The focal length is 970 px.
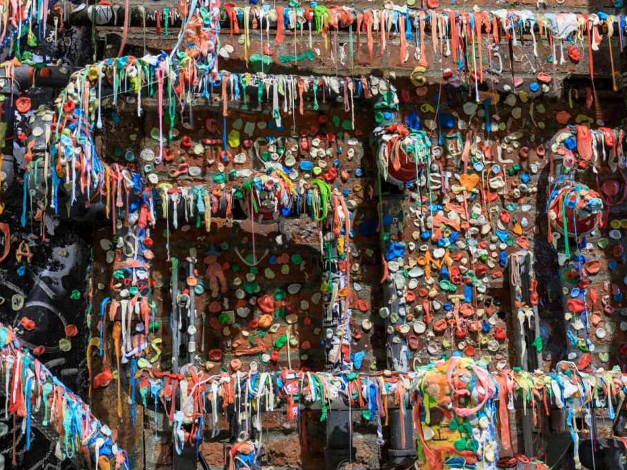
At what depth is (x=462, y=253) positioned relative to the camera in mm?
3228

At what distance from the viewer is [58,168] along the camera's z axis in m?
2.76

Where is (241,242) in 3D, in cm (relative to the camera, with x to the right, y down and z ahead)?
(-23, 2, 311)

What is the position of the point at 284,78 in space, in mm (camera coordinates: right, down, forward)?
(-91, -494, 3036)

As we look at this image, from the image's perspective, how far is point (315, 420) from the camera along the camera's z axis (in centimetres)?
306

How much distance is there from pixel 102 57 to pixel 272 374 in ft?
3.88

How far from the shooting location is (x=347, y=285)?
9.77 feet

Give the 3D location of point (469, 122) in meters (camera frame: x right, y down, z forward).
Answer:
(0.53, -0.38, 3.32)

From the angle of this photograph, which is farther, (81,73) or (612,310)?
(612,310)

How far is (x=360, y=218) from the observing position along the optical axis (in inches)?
126

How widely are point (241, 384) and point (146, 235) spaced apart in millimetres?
520

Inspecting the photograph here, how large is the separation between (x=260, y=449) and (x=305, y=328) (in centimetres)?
45

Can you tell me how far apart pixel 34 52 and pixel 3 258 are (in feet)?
2.46

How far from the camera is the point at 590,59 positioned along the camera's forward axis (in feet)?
10.8

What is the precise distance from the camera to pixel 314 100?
3.10 m

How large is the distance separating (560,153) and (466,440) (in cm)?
117

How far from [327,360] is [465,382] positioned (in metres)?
0.60

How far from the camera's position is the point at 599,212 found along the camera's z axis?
3096mm

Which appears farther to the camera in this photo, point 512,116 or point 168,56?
point 512,116

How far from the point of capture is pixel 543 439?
305 cm
